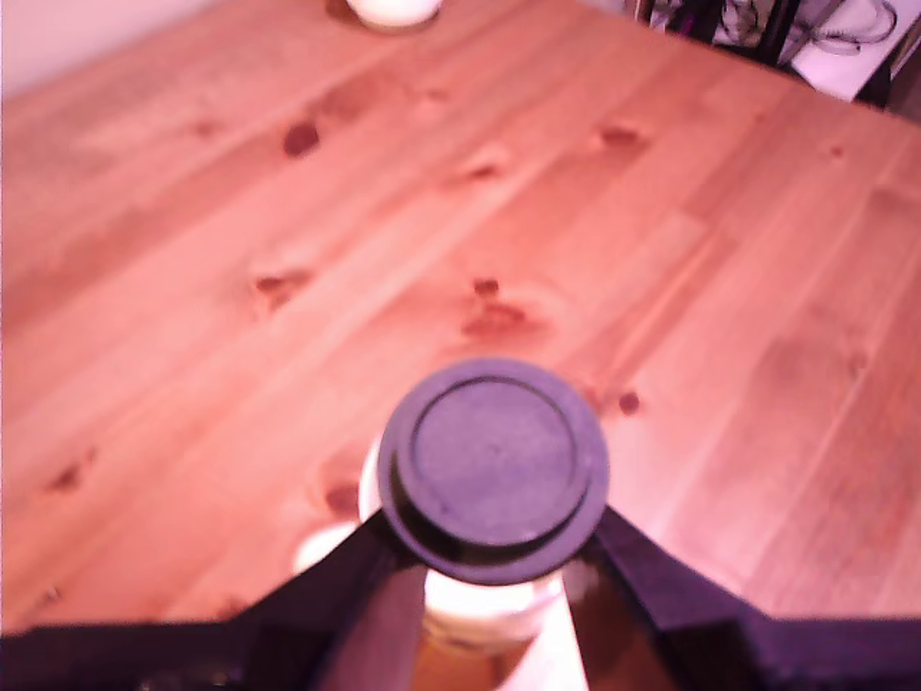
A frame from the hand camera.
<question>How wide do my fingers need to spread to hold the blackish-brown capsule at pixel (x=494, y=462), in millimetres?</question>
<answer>35</answer>
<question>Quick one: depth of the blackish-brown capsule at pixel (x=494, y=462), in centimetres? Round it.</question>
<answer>10</answer>
